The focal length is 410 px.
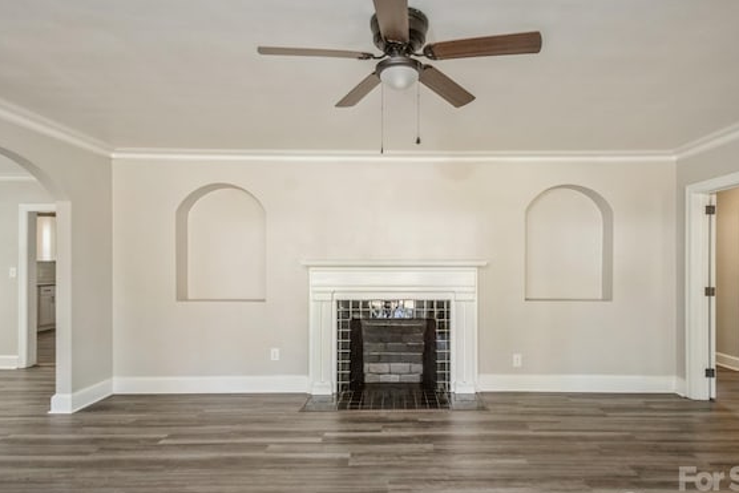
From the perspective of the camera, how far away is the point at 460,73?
243cm

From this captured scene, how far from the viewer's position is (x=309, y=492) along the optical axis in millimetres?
2360

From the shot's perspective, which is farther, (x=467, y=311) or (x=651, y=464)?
(x=467, y=311)

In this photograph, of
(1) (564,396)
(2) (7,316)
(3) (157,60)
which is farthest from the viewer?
(2) (7,316)

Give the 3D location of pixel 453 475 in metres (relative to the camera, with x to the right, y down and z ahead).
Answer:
(0.53, 1.42, 2.50)

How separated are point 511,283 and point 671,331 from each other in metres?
1.70

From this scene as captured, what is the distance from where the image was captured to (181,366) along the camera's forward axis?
4.26 metres

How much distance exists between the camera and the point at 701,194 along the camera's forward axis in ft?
12.5

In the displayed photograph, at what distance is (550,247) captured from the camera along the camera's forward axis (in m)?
4.41

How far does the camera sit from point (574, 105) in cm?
290

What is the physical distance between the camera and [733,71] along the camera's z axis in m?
2.33

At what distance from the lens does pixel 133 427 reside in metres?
3.39

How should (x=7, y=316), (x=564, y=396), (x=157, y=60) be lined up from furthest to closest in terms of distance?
(x=7, y=316)
(x=564, y=396)
(x=157, y=60)

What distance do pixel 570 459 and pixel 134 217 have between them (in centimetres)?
443

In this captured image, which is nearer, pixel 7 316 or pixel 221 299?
pixel 221 299

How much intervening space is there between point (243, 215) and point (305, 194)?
0.82 m

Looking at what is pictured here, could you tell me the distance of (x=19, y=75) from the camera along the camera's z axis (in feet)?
8.68

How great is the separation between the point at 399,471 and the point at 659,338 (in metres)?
3.17

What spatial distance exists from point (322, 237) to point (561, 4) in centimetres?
296

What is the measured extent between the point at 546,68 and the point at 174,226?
12.0 feet

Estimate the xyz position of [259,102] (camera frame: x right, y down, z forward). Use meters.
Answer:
(-0.76, -1.00, 2.97)

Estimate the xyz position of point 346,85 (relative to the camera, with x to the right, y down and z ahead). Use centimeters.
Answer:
(-14, -100, 263)

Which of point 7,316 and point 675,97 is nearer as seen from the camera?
point 675,97
